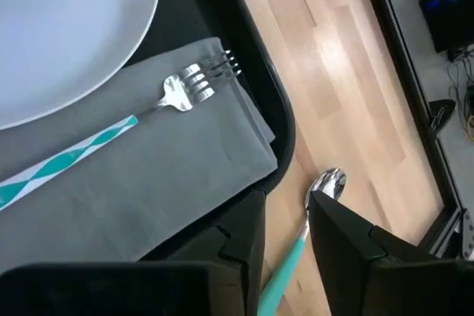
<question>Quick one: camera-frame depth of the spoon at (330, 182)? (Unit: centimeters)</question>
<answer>29.7 centimeters</answer>
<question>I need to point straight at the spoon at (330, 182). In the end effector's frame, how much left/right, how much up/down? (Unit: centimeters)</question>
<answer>right 5.6 centimeters, then down 7.4 centimeters</answer>
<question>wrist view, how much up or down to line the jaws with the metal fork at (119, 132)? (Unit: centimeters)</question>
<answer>up 0.4 centimeters</answer>
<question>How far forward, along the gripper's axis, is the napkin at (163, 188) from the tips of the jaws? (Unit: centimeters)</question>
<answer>8.8 centimeters</answer>
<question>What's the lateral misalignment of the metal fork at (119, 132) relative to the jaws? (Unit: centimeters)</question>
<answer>left 10.9 centimeters</answer>
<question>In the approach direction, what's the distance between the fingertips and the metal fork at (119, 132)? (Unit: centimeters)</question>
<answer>8.9 centimeters</answer>
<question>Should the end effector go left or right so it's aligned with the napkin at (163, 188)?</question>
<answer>left</answer>
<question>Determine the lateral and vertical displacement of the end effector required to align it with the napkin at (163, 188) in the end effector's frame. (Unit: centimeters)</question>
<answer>left 8.4 centimeters, then down 3.8 centimeters</answer>
